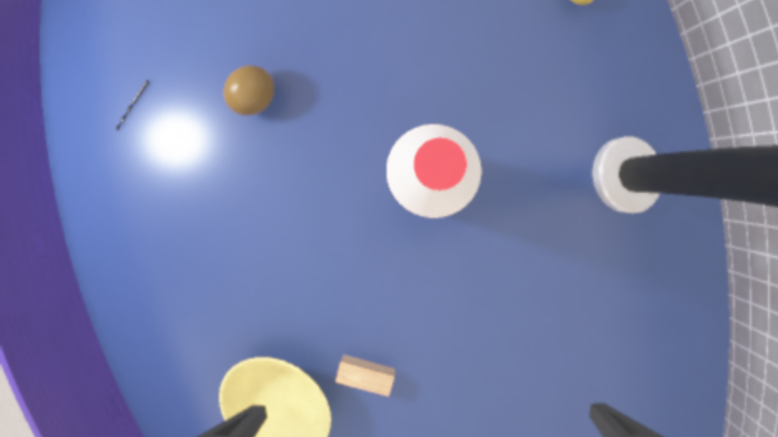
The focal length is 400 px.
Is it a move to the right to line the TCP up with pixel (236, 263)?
No.
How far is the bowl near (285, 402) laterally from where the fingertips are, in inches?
7.1 in left, roughly.
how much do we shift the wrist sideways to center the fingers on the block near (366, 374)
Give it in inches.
For the block near (366, 374): 2.8 in left.
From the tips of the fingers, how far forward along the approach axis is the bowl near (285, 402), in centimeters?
Around 34.4 cm forward.
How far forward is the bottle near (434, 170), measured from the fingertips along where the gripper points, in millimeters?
Roughly 127 mm.
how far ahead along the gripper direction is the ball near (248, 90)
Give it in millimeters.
Something like 281 mm.
